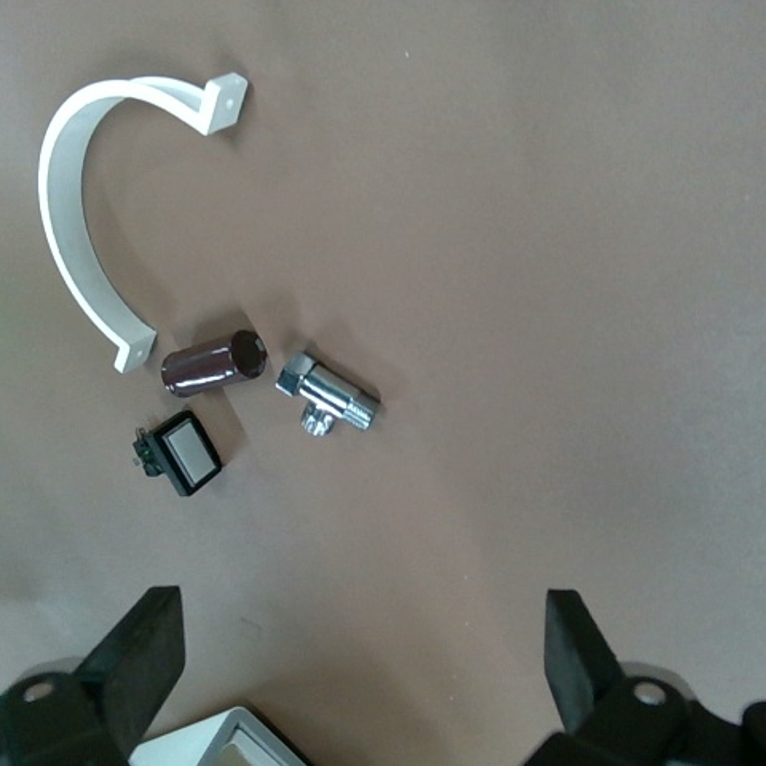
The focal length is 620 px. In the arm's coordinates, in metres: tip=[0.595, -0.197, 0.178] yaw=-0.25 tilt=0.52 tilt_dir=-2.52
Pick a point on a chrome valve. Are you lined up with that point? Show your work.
Chrome valve: pixel (326, 394)
Where the gripper would land: (506, 354)
Offset right in the image ≈ -0.096 m
Offset up in the image ≈ -0.032 m
Image right, in the arm's axes = (cos(yaw), sin(yaw)) = (cos(-0.25), sin(-0.25)) = (0.969, -0.247)
Image up, in the arm's axes = (-sin(yaw), cos(yaw)) = (0.247, 0.969)
Move = offset right * image right + offset up * image up = -0.096 * (0.969, -0.247) + (-0.032) * (0.247, 0.969) = (-0.101, -0.007) m
Goal = tip + move = (0.595, -0.197) + (-0.101, -0.007) = (0.494, -0.204) m
Length of the move = sqrt((-0.101)^2 + (-0.007)^2) = 0.101 m
Lined up (within 0.02 m)? 0.101 >= 0.02, so no
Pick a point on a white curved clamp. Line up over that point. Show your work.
White curved clamp: pixel (71, 209)
Where the gripper would land: (506, 354)
Offset right in the image ≈ -0.265 m
Offset up in the image ≈ 0.060 m
Image right, in the arm's axes = (cos(yaw), sin(yaw)) = (cos(-0.25), sin(-0.25)) = (0.969, -0.247)
Image up, in the arm's axes = (-sin(yaw), cos(yaw)) = (0.247, 0.969)
Move = offset right * image right + offset up * image up = -0.265 * (0.969, -0.247) + 0.060 * (0.247, 0.969) = (-0.242, 0.124) m
Goal = tip + move = (0.595, -0.197) + (-0.242, 0.124) = (0.353, -0.073) m
Length of the move = sqrt((-0.242)^2 + 0.124^2) = 0.272 m
Lined up to begin with (within 0.02 m)? 0.272 >= 0.02, so no
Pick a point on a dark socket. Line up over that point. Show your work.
Dark socket: pixel (209, 361)
Where the gripper would land: (506, 354)
Offset right in the image ≈ -0.168 m
Offset up in the image ≈ -0.018 m
Image right, in the arm's axes = (cos(yaw), sin(yaw)) = (cos(-0.25), sin(-0.25)) = (0.969, -0.247)
Image up, in the arm's axes = (-sin(yaw), cos(yaw)) = (0.247, 0.969)
Move = offset right * image right + offset up * image up = -0.168 * (0.969, -0.247) + (-0.018) * (0.247, 0.969) = (-0.167, 0.024) m
Goal = tip + move = (0.595, -0.197) + (-0.167, 0.024) = (0.428, -0.173) m
Length of the move = sqrt((-0.167)^2 + 0.024^2) = 0.169 m
Lined up to begin with (within 0.02 m)? 0.169 >= 0.02, so no
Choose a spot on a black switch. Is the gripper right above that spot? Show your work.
Black switch: pixel (177, 455)
Where the gripper would land: (506, 354)
Offset right in the image ≈ -0.208 m
Offset up in the image ≈ -0.093 m
Image right, in the arm's axes = (cos(yaw), sin(yaw)) = (cos(-0.25), sin(-0.25)) = (0.969, -0.247)
Image up, in the arm's axes = (-sin(yaw), cos(yaw)) = (0.247, 0.969)
Move = offset right * image right + offset up * image up = -0.208 * (0.969, -0.247) + (-0.093) * (0.247, 0.969) = (-0.225, -0.039) m
Goal = tip + move = (0.595, -0.197) + (-0.225, -0.039) = (0.370, -0.236) m
Length of the move = sqrt((-0.225)^2 + (-0.039)^2) = 0.228 m
Lined up (within 0.02 m)? 0.228 >= 0.02, so no
